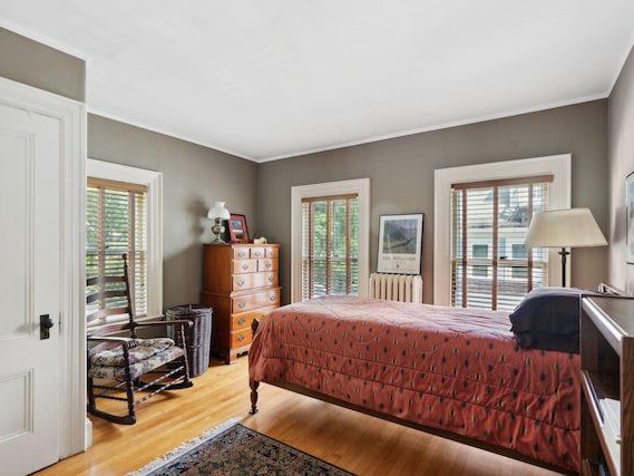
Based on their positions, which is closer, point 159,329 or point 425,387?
point 425,387

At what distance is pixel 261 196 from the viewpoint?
5116 millimetres

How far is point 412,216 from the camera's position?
12.5 feet

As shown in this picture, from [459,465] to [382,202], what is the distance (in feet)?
8.78

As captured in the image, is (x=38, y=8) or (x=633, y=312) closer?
(x=633, y=312)

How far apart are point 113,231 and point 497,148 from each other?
388cm

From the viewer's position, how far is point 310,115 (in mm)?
3379

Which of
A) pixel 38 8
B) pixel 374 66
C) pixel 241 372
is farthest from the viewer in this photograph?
pixel 241 372

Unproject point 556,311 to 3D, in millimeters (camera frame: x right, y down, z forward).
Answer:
(1188, 364, 1692)

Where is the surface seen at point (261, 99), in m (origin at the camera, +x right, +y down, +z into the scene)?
(-0.48, -1.19, 3.00)

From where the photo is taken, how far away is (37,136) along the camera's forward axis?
2.09 metres

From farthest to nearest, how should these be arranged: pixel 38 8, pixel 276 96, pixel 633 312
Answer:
pixel 276 96 > pixel 38 8 > pixel 633 312

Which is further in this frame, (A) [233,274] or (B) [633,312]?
(A) [233,274]

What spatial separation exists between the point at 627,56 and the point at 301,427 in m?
3.35

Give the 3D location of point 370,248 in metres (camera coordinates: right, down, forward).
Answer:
(0.65, 0.12, 4.15)

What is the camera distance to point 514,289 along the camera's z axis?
3.28 m

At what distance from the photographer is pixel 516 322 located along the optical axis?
5.87ft

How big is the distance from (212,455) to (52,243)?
64.9 inches

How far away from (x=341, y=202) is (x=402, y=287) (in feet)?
4.44

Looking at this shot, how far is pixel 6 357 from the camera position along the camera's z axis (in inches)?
78.2

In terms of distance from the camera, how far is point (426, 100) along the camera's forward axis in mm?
3020

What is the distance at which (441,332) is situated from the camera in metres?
2.01

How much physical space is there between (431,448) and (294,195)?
3.35 m
